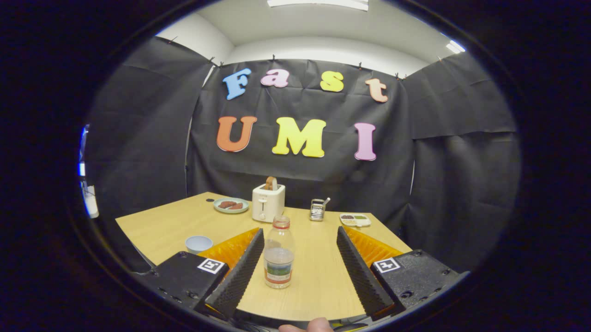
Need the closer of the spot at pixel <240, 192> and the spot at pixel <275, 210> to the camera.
The spot at pixel <275, 210>.

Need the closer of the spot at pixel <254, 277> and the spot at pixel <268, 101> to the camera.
The spot at pixel <254, 277>.

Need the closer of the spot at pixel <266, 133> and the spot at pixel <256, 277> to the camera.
The spot at pixel <256, 277>.

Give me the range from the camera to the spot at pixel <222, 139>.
About 1.050 meters.

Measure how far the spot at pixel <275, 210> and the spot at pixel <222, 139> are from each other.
About 0.800 meters.

